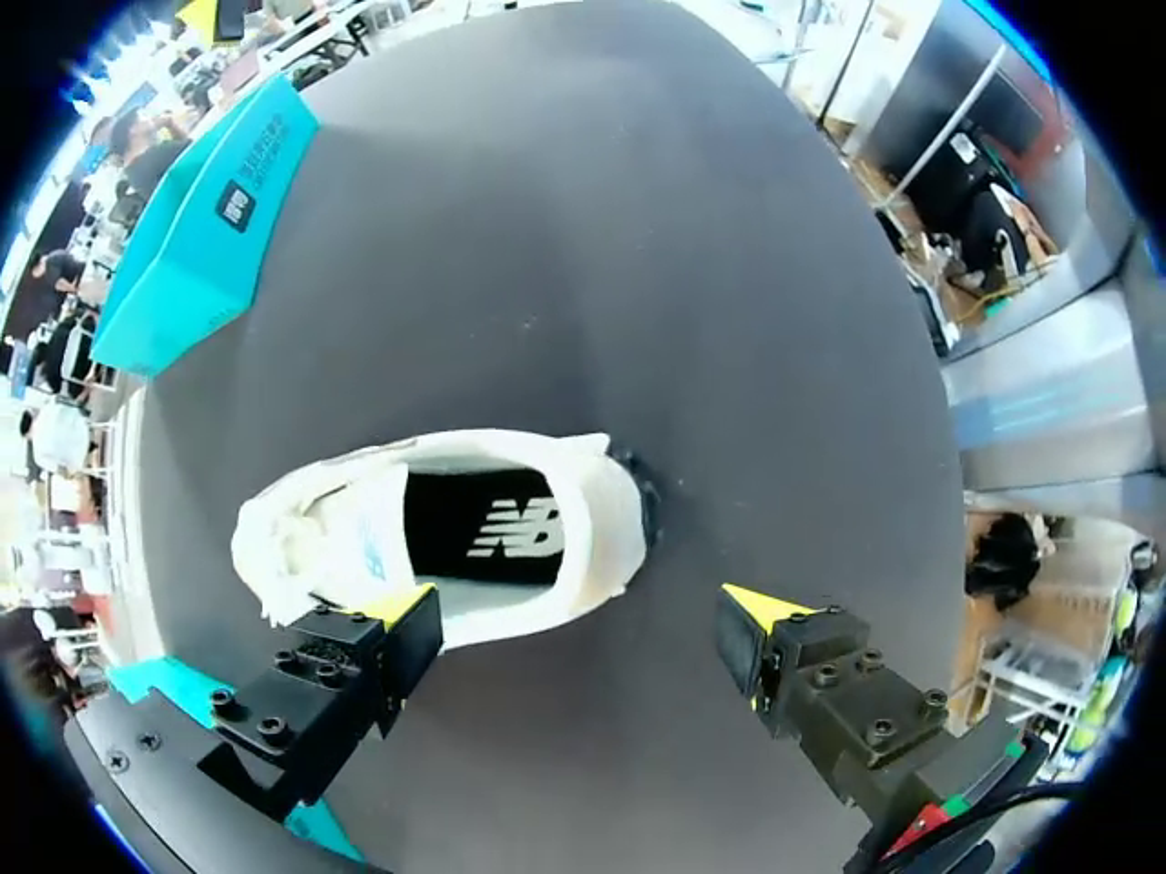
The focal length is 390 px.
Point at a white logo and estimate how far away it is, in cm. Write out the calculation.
Pixel: (532, 532)
Edge pixels: (514, 501), (514, 556)
Apparent span = 556 - 501 = 55 px
Real span ~ 2.8 cm
Depth = focal length * real span / apparent span = 390 * 2.8 / 55 = 19.9 cm
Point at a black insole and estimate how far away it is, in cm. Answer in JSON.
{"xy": [487, 527], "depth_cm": 19.0}
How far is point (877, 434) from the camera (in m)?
0.221
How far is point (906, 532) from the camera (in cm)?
20.8
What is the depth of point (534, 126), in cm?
27.9
